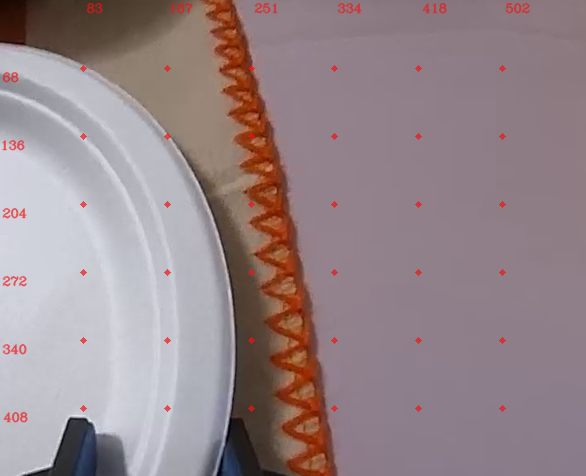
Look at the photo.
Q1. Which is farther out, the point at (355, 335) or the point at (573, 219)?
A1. The point at (573, 219).

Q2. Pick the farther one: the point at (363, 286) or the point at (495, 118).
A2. The point at (495, 118).

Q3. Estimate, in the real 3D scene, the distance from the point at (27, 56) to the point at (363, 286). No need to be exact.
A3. 5 in.

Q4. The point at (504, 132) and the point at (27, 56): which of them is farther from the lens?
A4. The point at (504, 132).

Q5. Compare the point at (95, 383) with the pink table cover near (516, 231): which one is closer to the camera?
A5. The point at (95, 383).

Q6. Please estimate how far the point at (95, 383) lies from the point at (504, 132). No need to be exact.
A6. 6 in.

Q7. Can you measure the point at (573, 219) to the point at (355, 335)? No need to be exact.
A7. 4 in.

